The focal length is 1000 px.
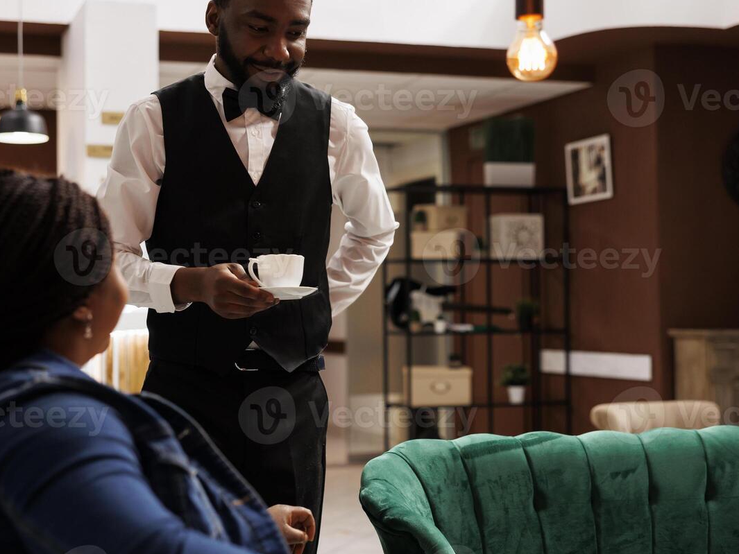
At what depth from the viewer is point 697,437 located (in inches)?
93.7

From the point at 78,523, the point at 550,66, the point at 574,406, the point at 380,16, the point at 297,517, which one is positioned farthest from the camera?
the point at 574,406

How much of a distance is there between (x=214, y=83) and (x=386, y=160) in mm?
7708

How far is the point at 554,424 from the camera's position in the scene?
24.3ft

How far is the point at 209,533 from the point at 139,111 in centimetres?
103

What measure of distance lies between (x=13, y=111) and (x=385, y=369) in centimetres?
286

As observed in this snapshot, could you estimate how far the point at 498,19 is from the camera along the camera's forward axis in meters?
6.31

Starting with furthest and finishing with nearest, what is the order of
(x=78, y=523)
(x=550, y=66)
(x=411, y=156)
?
(x=411, y=156)
(x=550, y=66)
(x=78, y=523)

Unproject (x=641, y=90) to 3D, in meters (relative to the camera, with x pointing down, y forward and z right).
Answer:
(-1.19, 6.52, 1.74)

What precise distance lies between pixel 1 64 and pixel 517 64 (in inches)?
143

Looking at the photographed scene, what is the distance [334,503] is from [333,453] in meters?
2.19

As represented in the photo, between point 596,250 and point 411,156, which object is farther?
point 411,156

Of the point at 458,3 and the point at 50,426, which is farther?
the point at 458,3

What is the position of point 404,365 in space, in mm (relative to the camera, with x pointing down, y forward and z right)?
(771, 8809, 302)

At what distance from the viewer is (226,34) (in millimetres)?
1748

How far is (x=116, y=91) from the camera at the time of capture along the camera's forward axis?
538cm

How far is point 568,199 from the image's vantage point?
7.30 m

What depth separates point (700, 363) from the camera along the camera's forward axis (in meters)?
6.05

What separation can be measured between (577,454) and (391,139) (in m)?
7.02

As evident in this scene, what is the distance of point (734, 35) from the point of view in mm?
6174

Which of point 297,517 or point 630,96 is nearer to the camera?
point 297,517

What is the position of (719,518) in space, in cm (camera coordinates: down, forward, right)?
(55, 231, 79)

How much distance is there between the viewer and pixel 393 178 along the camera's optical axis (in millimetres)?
9418
